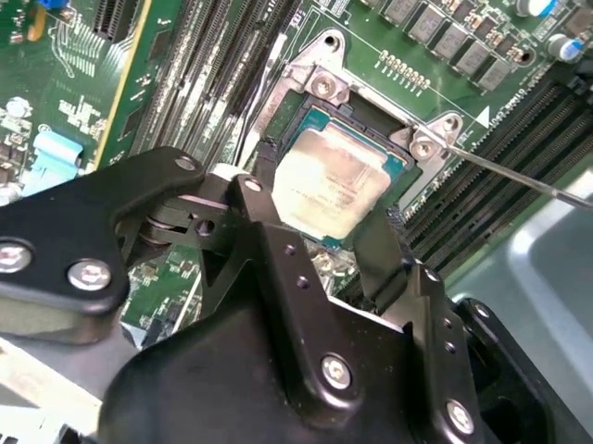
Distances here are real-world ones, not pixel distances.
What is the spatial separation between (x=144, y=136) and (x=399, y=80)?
101mm

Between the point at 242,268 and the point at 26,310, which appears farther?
the point at 242,268

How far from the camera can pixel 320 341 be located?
0.065 meters

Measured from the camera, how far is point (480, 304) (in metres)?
0.117

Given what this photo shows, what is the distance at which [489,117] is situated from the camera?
0.141m

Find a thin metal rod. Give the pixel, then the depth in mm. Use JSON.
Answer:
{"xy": [519, 177], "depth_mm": 109}

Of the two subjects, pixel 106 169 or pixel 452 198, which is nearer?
pixel 106 169

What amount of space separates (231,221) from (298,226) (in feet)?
0.211

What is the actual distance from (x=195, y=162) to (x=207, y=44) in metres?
0.049

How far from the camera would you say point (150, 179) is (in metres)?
0.090

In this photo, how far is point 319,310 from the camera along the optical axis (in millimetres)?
73

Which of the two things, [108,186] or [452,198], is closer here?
[108,186]

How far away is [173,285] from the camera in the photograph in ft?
0.650

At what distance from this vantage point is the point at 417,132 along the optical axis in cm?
14.0

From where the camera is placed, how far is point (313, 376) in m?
0.059

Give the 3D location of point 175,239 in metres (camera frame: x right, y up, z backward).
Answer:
(-0.033, -0.005, -0.100)

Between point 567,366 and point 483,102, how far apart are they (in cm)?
10.0

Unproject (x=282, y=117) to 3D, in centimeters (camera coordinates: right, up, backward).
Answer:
(-0.5, 4.0, -14.2)
